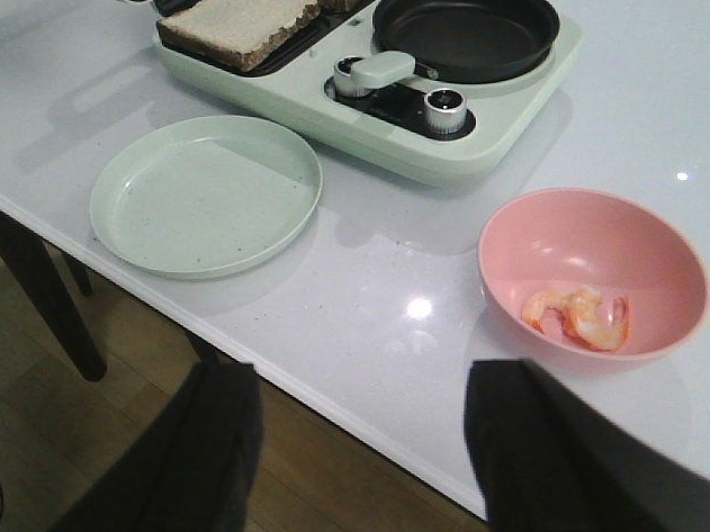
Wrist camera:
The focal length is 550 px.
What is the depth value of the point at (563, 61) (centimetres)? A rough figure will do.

49

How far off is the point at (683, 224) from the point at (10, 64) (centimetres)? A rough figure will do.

69

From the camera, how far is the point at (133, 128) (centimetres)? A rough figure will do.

54

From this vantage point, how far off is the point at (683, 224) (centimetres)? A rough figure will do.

44

